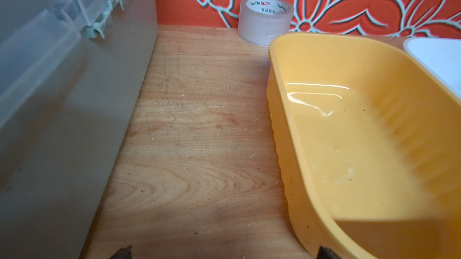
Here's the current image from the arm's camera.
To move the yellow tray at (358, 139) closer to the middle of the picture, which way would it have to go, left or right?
left
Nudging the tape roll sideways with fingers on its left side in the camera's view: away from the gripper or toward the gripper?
away from the gripper
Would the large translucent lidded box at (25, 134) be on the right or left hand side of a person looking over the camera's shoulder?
left
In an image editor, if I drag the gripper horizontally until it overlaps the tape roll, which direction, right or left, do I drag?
right
